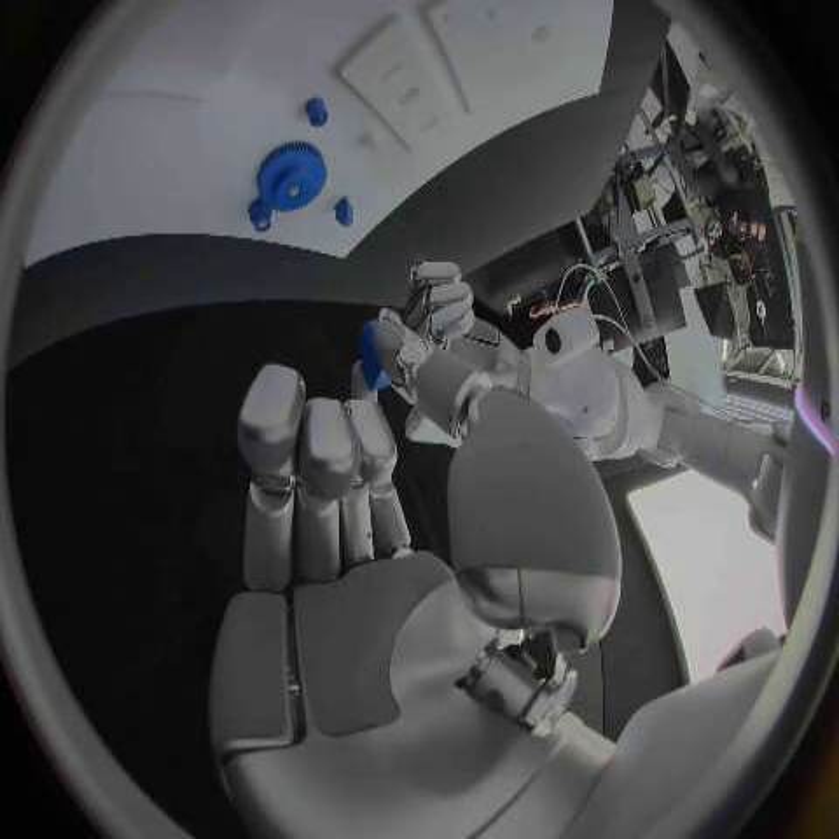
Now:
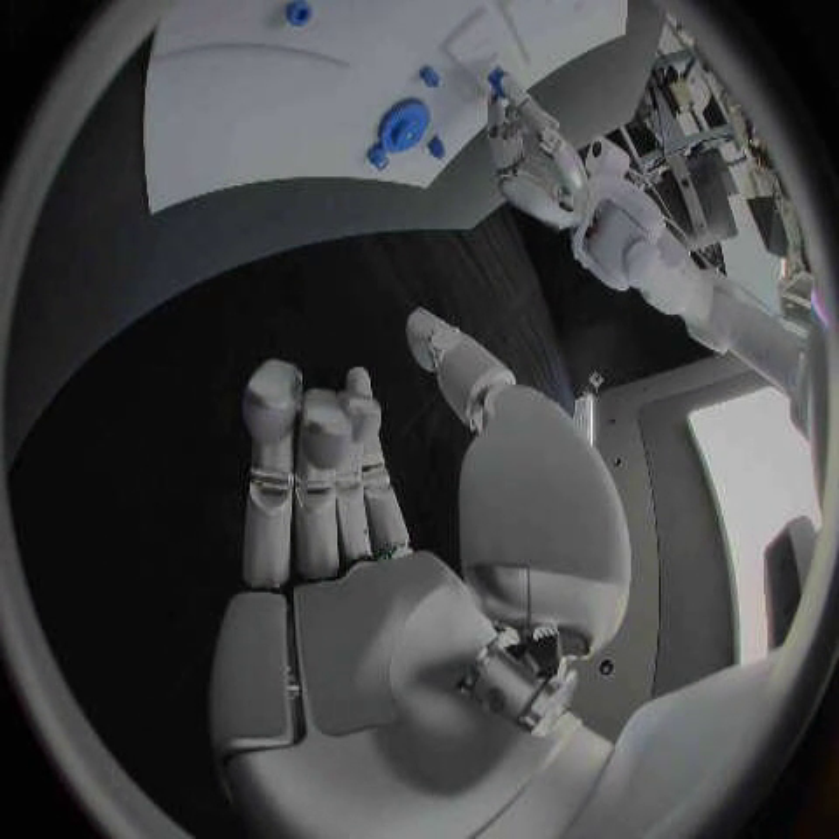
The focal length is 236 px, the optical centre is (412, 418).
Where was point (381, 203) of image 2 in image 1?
[288, 269]
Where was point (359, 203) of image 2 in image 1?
[256, 267]
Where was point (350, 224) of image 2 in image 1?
[251, 288]
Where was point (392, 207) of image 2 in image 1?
[304, 274]
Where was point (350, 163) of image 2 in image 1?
[230, 220]
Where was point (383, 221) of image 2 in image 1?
[296, 288]
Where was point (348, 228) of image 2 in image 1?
[250, 292]
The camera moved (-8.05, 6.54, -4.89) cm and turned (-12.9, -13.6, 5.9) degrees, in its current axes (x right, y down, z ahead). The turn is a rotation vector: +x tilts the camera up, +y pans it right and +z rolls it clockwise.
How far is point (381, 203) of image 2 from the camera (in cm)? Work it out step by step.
In image 1: (288, 269)
Lens distortion: too large to triangulate
Estimated depth ≈ 33.0 cm
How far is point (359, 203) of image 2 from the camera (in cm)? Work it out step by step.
In image 1: (256, 267)
Lens distortion: too large to triangulate
Estimated depth ≈ 29.3 cm
